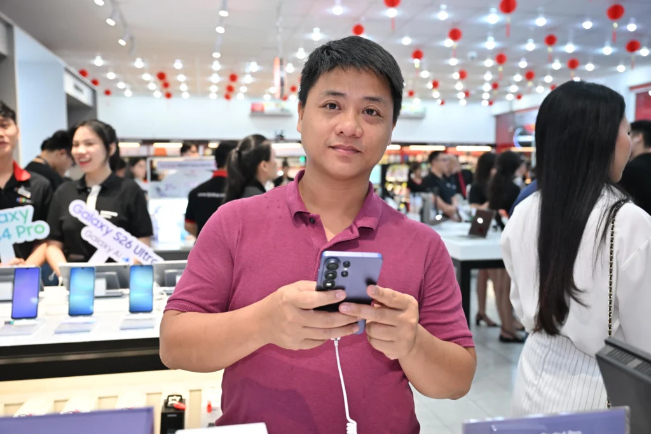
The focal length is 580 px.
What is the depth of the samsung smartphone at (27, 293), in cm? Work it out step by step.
Edges: (27, 267), (23, 319)
True span parallel to the image plane: about 17.3 cm
Apparent span = sqrt((27 - 23)^2 + (319 - 267)^2) = 52 px
Depth = focal length * true span / apparent span = 580 * 17.3 / 52 = 193.0 cm
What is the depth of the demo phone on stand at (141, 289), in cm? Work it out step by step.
Edges: (140, 264), (140, 313)
True span parallel to the image plane: about 16.8 cm
Apparent span = 313 - 264 = 49 px
Depth = focal length * true span / apparent span = 580 * 16.8 / 49 = 198.9 cm
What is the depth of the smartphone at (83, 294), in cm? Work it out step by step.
Edges: (83, 266), (80, 316)
True span parallel to the image plane: about 16.8 cm
Apparent span = sqrt((83 - 80)^2 + (316 - 266)^2) = 50 px
Depth = focal length * true span / apparent span = 580 * 16.8 / 50 = 194.9 cm
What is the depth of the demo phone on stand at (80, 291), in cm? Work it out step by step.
Edges: (83, 266), (80, 316)
True span parallel to the image plane: about 16.8 cm
Apparent span = sqrt((83 - 80)^2 + (316 - 266)^2) = 50 px
Depth = focal length * true span / apparent span = 580 * 16.8 / 50 = 194.9 cm
